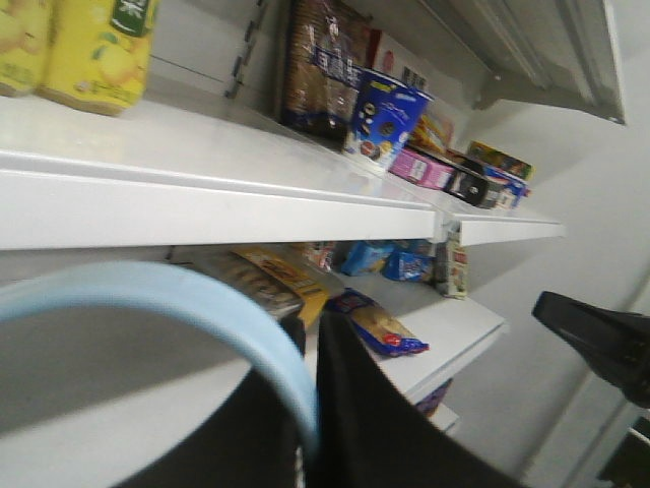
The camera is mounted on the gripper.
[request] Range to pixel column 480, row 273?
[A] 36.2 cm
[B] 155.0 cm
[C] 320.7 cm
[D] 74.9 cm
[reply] B
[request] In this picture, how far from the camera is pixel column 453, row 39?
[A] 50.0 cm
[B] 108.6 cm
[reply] B
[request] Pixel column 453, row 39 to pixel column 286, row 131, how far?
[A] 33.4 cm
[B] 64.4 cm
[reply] B
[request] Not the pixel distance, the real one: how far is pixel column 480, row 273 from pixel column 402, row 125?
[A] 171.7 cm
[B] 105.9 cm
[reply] B
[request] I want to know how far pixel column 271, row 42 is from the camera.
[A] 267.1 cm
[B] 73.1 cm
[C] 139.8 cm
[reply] B
